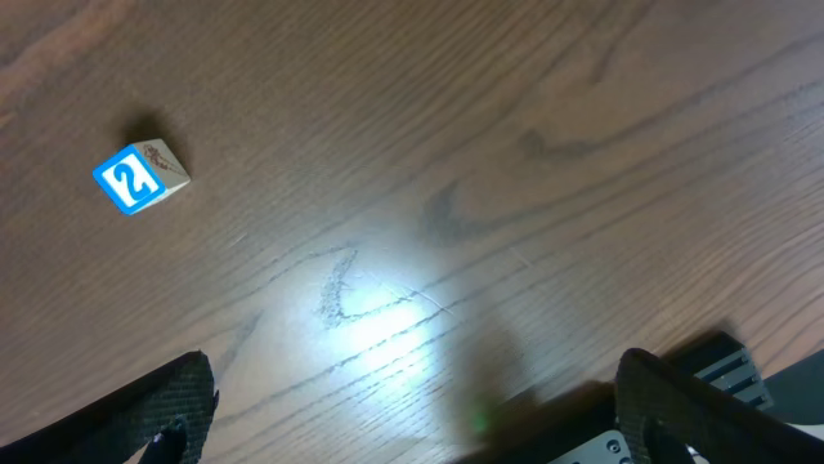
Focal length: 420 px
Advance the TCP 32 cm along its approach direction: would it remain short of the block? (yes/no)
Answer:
No.
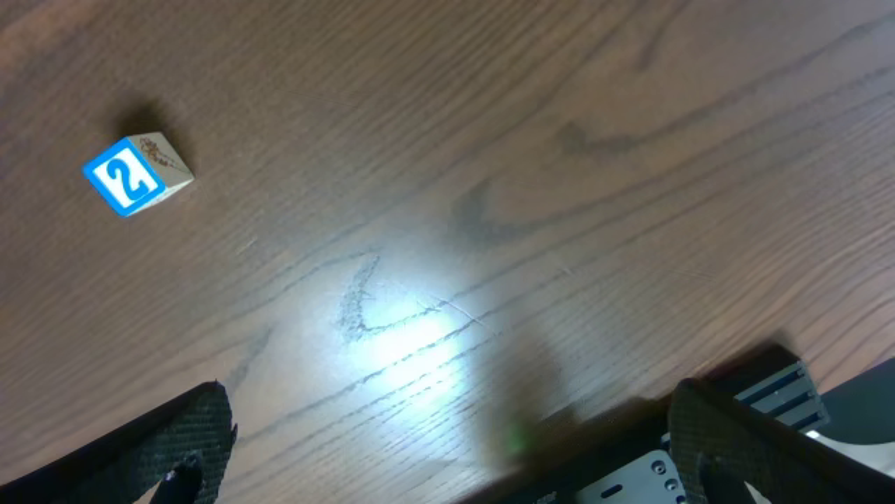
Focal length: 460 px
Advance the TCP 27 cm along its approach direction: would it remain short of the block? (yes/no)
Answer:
No.
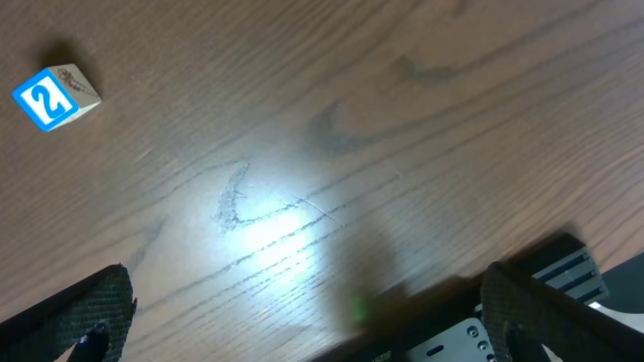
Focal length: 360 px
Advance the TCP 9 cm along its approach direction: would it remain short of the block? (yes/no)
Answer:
Yes.
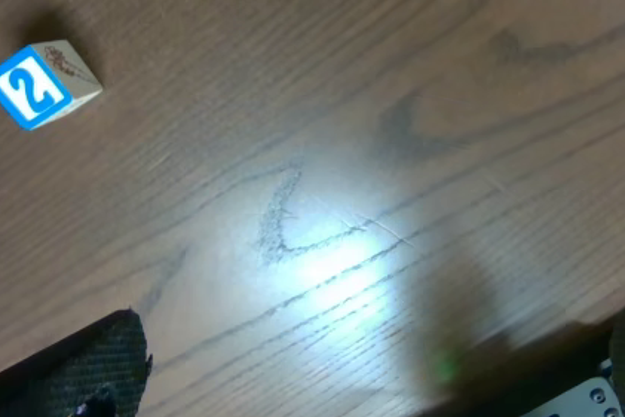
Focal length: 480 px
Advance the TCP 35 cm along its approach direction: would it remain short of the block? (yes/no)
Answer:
No.
